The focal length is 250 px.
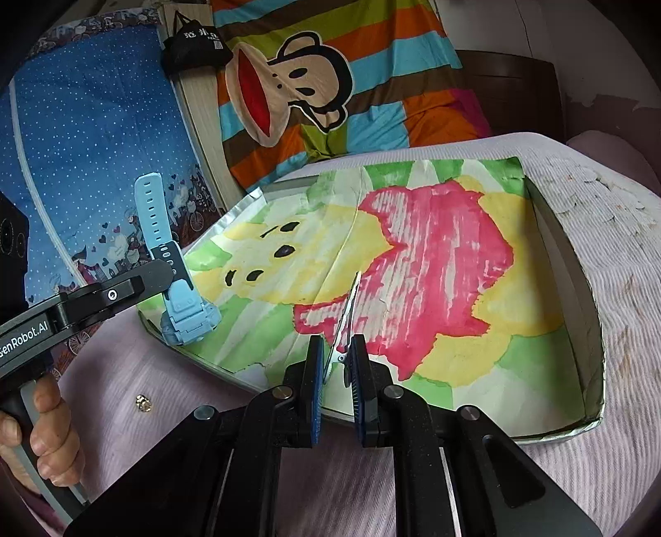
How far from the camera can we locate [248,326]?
0.192 meters

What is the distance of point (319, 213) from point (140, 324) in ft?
0.791

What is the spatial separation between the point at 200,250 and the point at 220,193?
3.668 feet

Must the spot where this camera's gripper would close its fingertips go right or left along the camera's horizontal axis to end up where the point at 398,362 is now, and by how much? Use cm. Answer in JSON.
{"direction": "right", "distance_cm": 3.7}

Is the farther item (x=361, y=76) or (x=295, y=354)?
(x=361, y=76)

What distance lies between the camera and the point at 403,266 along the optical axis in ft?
0.638

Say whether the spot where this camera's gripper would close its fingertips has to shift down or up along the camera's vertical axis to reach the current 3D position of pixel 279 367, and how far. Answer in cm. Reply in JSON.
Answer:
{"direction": "down", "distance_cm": 2.2}

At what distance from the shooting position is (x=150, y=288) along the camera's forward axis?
0.370 ft

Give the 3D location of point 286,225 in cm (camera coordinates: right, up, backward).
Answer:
(-5.4, 6.3, -29.3)

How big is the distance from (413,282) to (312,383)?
0.400 ft

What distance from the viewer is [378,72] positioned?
36.77 inches

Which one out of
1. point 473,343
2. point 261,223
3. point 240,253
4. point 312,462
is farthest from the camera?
point 261,223

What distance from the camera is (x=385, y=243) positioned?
8.69 inches

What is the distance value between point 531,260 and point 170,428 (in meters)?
0.299

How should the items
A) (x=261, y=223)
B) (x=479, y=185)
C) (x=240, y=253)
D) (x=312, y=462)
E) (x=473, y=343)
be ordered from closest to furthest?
1. (x=312, y=462)
2. (x=473, y=343)
3. (x=479, y=185)
4. (x=240, y=253)
5. (x=261, y=223)

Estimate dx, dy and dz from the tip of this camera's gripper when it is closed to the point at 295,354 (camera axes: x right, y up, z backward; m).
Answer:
(-0.025, -0.014, -0.033)

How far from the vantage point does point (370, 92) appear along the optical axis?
38.94 inches

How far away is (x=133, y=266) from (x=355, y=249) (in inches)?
35.21

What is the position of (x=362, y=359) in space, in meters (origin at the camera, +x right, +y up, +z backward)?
(0.012, -0.032, -0.097)

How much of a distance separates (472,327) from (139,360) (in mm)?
285

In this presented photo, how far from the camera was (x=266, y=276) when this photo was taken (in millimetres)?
233

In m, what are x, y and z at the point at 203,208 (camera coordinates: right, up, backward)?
(-0.608, 0.330, -1.056)

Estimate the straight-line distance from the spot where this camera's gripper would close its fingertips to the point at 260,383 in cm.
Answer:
6.2

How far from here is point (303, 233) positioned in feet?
0.886

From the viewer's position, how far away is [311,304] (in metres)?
0.192

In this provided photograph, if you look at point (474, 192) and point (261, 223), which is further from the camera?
point (261, 223)

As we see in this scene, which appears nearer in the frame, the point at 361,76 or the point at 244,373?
the point at 244,373
